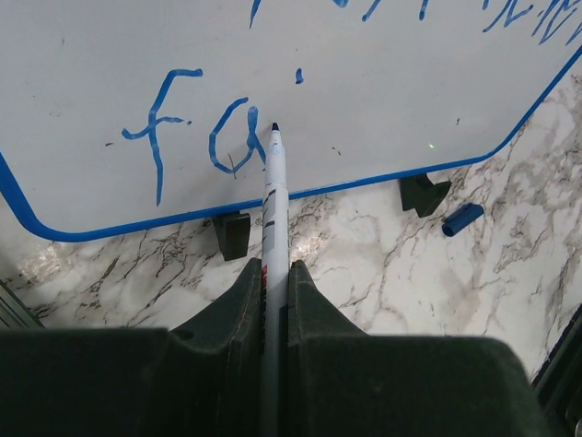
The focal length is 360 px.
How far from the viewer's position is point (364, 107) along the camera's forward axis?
17.4 cm

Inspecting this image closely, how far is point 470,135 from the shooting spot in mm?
234

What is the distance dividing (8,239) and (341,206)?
18.5 centimetres

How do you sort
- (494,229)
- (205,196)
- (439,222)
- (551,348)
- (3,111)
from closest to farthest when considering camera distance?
(3,111), (205,196), (439,222), (494,229), (551,348)

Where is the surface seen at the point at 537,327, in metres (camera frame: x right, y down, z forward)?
(0.238, 0.105, 0.341)

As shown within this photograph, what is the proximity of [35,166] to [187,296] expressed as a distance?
9.9 cm

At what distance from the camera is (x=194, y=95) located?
13.3 centimetres

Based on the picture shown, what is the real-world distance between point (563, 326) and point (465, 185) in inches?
7.74

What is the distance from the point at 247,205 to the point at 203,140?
5.2 centimetres

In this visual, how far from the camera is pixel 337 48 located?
14.3 cm

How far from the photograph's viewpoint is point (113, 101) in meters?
0.123

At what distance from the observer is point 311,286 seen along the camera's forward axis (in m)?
0.112

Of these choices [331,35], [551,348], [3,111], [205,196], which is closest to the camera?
[3,111]

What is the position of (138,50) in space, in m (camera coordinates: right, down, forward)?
(-0.048, -0.053, 0.113)

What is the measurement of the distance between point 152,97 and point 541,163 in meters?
0.383

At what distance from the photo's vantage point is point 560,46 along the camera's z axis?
0.653 feet

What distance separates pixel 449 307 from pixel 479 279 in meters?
0.043

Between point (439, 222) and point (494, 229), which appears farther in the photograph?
point (494, 229)

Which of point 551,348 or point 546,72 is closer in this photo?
point 546,72

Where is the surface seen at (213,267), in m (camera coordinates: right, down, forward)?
(-0.044, 0.028, 0.206)

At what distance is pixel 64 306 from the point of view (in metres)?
0.172

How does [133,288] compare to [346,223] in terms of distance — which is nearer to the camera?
[133,288]

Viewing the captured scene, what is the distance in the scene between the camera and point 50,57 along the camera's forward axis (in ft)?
0.345
